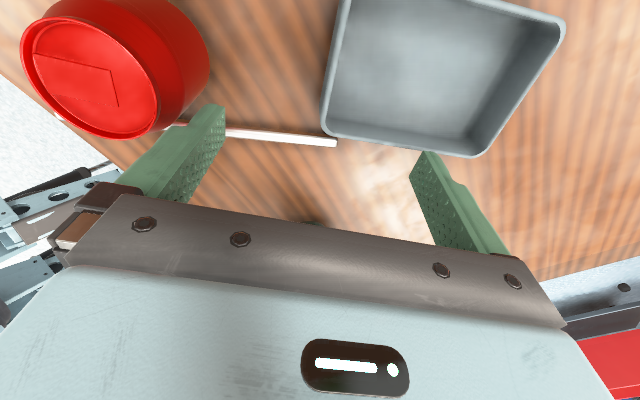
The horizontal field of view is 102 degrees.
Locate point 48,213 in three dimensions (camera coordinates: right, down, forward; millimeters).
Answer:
(-569, 28, 547)

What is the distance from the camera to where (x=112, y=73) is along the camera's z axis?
0.10m

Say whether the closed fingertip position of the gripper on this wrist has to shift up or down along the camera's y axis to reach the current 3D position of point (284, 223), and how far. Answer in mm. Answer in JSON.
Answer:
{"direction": "down", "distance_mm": 38}

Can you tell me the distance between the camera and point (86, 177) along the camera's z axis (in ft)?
2.24

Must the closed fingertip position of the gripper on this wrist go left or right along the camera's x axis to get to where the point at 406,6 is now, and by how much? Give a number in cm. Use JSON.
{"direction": "right", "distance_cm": 4.2}

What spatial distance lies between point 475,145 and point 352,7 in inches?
4.49

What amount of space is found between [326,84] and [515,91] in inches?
4.26

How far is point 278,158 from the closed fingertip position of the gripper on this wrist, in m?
0.06

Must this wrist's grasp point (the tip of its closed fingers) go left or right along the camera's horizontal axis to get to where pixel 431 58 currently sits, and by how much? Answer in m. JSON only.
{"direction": "right", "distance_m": 0.063}

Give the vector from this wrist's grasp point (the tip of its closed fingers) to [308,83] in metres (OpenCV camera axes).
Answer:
(-0.010, -0.041, 0.013)

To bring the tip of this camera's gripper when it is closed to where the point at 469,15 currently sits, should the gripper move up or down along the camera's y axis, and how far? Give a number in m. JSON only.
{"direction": "up", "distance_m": 0.068}

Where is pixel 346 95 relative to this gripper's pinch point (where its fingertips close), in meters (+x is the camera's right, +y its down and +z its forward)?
(0.014, -0.035, 0.016)

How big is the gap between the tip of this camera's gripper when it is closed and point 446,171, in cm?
6.7

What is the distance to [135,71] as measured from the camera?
0.314 feet

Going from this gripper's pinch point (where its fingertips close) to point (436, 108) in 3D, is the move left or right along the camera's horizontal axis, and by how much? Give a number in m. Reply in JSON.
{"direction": "right", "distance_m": 0.074}

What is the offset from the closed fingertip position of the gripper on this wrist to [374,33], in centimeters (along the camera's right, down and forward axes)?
(2.7, -6.0, -0.5)

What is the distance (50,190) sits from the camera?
59.0cm

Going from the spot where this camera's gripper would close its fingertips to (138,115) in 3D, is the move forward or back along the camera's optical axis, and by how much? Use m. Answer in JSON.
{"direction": "back", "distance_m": 0.043}

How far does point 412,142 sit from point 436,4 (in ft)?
0.24

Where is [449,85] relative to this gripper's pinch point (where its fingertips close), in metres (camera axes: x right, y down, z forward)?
(0.078, -0.040, 0.014)
